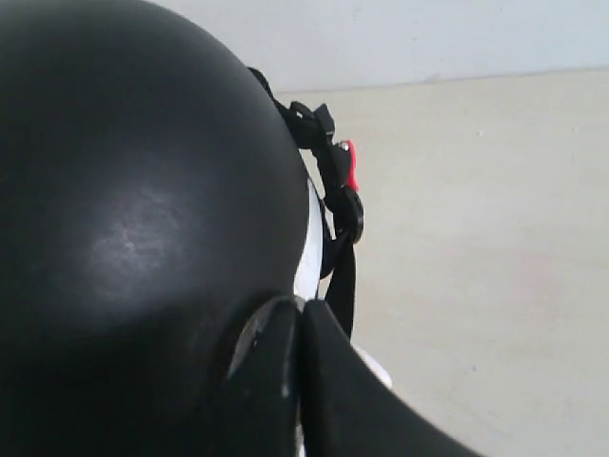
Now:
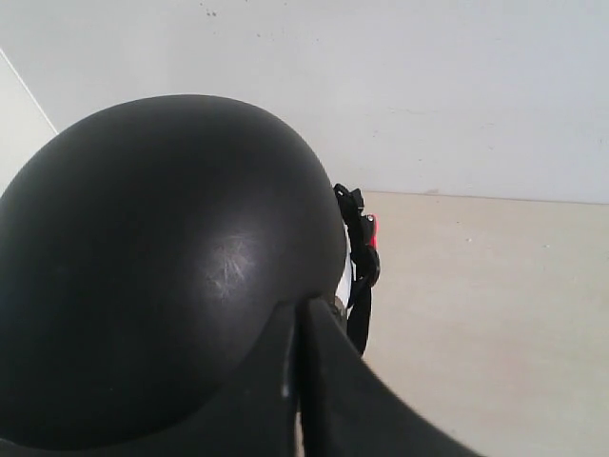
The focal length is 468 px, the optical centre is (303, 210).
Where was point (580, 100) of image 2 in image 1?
out of view
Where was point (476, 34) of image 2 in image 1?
out of view
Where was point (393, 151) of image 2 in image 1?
[380, 34]
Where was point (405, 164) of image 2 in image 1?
[397, 48]
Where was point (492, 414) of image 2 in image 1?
[519, 340]
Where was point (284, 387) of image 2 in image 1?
on the gripper
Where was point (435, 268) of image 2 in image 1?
[441, 173]
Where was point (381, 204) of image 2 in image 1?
[372, 102]
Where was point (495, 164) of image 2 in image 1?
[507, 33]
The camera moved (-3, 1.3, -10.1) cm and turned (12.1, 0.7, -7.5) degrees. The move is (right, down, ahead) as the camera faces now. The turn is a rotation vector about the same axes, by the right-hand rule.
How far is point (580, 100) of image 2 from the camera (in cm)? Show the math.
In image 1: out of view, so can't triangulate
Depth ≈ 56.1 cm
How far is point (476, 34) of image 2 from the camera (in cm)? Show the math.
In image 1: out of view, so can't triangulate
Depth ≈ 55.5 cm
